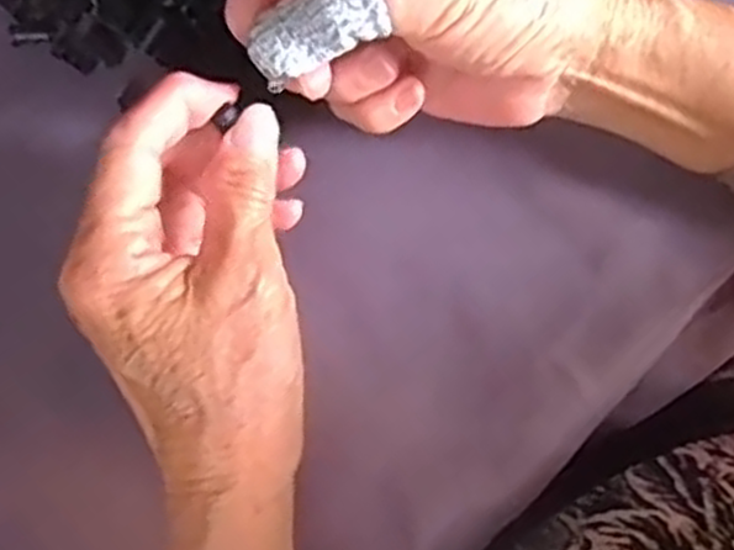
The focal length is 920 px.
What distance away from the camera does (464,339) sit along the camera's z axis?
1.087ft

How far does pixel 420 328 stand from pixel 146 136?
11.9cm

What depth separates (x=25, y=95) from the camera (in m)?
0.360

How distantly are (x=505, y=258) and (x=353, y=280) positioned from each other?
0.185 ft

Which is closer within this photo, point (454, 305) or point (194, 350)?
point (194, 350)

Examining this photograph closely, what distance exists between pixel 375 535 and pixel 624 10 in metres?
0.193

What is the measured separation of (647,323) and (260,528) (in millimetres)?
156

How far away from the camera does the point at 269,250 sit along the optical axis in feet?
0.921

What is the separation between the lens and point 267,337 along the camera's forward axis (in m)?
0.271

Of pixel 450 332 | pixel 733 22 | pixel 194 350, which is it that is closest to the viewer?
pixel 194 350

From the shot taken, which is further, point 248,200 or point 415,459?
point 415,459

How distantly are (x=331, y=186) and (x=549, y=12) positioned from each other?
0.326 feet

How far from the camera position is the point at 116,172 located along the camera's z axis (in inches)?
10.64

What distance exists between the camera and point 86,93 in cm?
35.9

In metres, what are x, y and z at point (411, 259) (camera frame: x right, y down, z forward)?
(0.016, -0.006, 0.335)

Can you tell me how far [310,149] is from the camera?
33.2 cm

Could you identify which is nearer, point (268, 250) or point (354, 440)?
point (268, 250)

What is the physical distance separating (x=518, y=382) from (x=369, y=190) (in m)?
0.088

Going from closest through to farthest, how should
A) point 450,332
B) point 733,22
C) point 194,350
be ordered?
point 194,350
point 733,22
point 450,332

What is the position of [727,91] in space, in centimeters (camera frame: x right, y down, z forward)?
(11.8, -6.0, 29.7)

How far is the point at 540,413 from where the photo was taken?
0.325 meters

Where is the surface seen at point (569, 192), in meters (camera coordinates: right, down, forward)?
(0.075, -0.030, 0.339)

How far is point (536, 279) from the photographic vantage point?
0.334 metres
